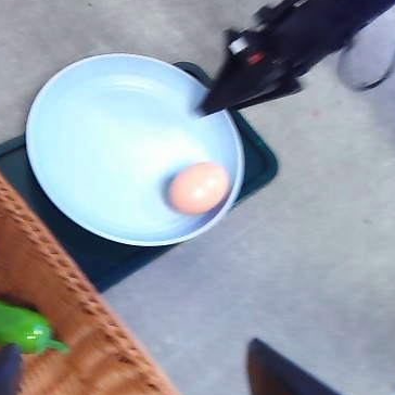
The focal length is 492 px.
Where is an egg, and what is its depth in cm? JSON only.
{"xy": [198, 187], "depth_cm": 44.5}
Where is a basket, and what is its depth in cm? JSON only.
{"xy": [105, 354], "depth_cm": 35.5}
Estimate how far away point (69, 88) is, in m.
0.481
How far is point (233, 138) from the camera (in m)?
0.488
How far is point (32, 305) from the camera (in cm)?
39.0
